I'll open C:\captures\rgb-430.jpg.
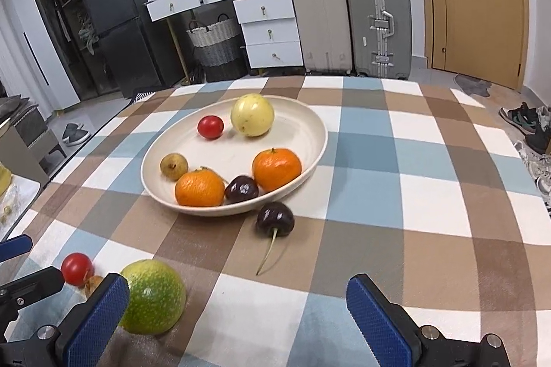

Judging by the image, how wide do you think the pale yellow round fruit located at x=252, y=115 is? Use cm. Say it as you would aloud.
Five centimetres
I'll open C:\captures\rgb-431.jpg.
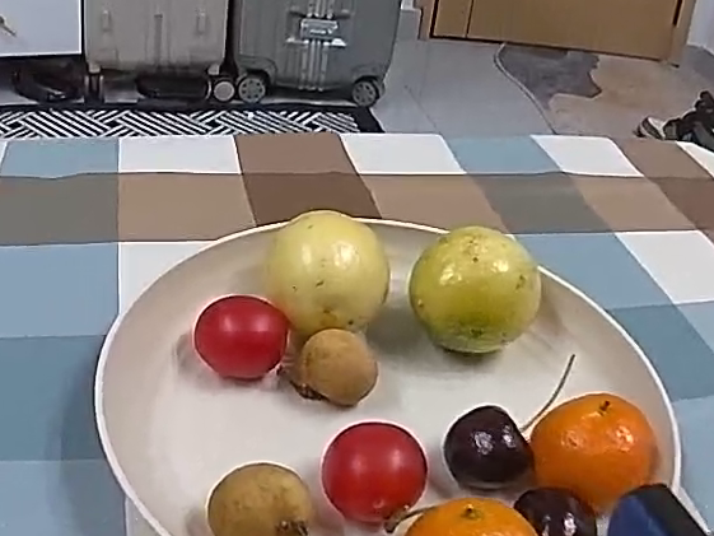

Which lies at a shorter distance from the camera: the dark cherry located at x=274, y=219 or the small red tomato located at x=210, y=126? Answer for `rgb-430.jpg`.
The dark cherry
